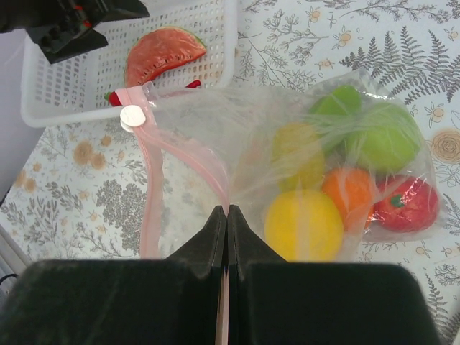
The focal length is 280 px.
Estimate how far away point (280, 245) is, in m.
0.273
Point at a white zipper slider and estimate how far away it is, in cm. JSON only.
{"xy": [131, 114], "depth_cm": 17.0}
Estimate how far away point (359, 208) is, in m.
0.294
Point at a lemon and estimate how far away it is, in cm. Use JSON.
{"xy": [304, 226], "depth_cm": 26.9}
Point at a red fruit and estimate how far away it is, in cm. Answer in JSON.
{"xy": [410, 210], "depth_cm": 28.3}
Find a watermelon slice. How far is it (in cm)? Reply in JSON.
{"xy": [169, 47], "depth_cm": 43.8}
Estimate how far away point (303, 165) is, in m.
0.338
